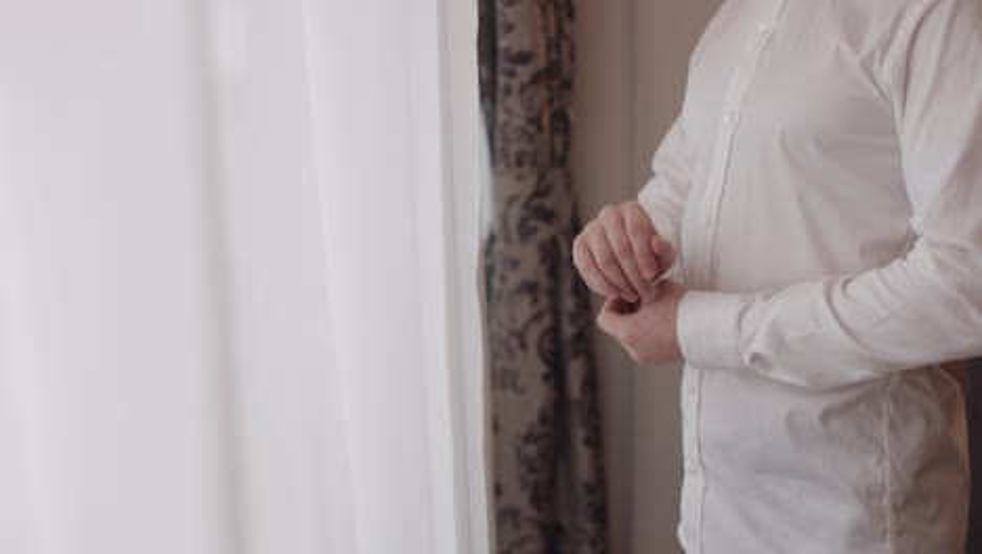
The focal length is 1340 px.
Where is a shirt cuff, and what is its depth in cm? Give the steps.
Pixel: (710, 330)
Edges: (703, 292), (716, 368)
Size in the image = √((716 − 703)² + (368 − 292)²) = 77 px
Real size ≈ 8.0 cm
Depth = focal length × real size / size in the image = 1340 × 8.0 / 77 = 139.2 cm
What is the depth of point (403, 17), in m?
1.628
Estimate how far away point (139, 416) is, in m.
1.324
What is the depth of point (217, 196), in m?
1.371
